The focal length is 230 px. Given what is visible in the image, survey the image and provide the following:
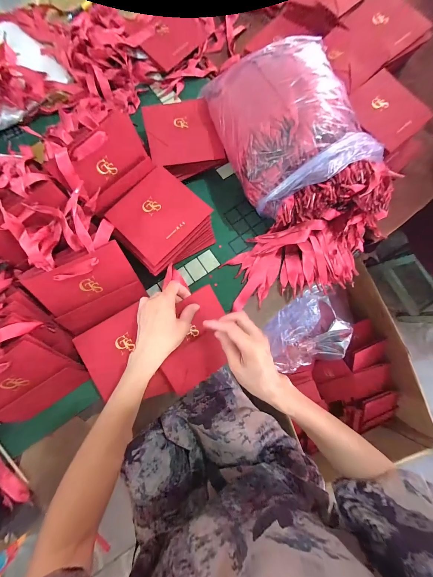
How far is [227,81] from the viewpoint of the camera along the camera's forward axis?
38.6 cm

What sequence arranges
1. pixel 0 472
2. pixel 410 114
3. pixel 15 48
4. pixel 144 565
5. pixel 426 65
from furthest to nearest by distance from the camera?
pixel 426 65, pixel 15 48, pixel 410 114, pixel 0 472, pixel 144 565

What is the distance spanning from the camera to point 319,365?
795 millimetres

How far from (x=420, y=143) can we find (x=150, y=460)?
0.83 meters

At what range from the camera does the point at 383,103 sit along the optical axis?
1.461 feet

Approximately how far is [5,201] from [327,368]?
91.5cm

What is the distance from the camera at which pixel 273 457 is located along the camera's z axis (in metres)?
0.46

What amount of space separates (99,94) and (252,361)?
24.79 inches

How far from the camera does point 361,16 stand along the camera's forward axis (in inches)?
19.41

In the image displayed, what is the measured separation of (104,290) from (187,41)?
629mm

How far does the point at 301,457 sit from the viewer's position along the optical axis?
1.516ft

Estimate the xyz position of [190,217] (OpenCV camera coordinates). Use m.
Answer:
(-0.045, -0.123, 0.391)

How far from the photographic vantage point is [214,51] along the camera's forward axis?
1.822ft

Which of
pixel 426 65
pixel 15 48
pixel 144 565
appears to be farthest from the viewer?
pixel 426 65

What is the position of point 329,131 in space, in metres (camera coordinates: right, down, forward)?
(0.165, -0.227, 0.329)

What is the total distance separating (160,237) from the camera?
38.9 centimetres

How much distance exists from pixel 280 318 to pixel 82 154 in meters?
0.62

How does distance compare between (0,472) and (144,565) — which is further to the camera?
(0,472)

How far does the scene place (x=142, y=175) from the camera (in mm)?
405

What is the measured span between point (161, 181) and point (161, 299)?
0.742ft

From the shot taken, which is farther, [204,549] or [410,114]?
[410,114]

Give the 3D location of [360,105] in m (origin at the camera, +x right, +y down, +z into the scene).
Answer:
(0.288, -0.368, 0.454)

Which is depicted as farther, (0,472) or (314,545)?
(0,472)
